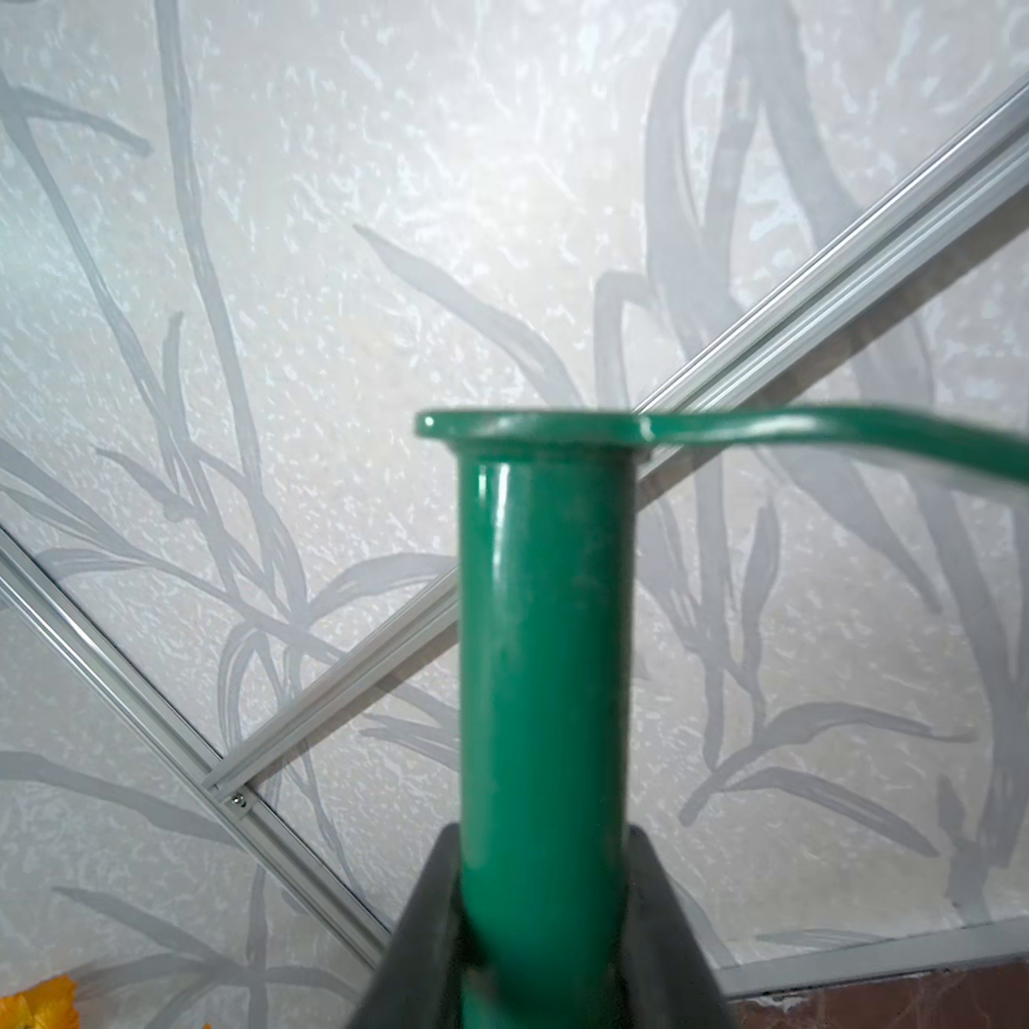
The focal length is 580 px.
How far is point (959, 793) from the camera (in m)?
0.374
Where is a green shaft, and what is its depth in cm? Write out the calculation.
Pixel: (542, 959)
Endpoints: (460, 736), (626, 734)
Size in pixels = √((626 - 460)² + (736 - 734)²) = 166 px
Actual size ≈ 2.1 cm
Depth = focal length · actual size / size in pixels = 580 · 2.1 / 166 = 7.3 cm
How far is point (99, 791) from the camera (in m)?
0.603
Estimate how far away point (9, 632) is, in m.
0.613
